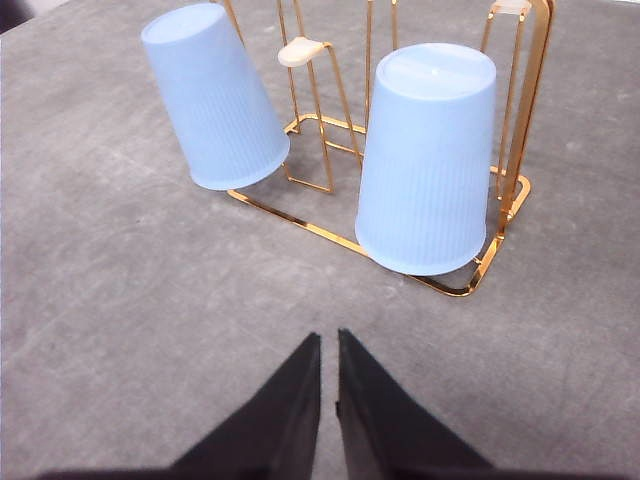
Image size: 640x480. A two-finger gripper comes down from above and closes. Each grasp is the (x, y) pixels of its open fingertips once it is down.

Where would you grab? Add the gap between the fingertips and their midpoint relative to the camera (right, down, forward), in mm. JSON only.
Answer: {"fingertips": [[346, 137], [517, 135]], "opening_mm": 83, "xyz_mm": [50, -52, 228]}

